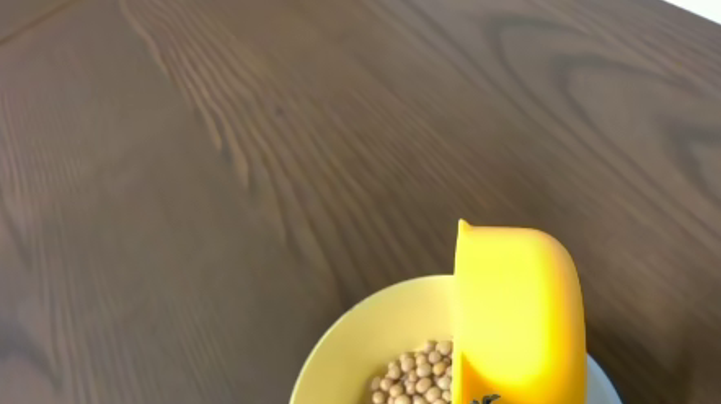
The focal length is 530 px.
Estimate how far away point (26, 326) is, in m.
0.400
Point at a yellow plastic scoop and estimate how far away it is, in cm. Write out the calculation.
Pixel: (521, 334)
Edge pixels: (454, 342), (584, 342)
Apparent span = 584 - 454 = 130 px
Real span: about 3.0 cm
Depth = focal length * real span / apparent span = 530 * 3.0 / 130 = 12.2 cm
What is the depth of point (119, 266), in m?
0.410
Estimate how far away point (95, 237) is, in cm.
43.4
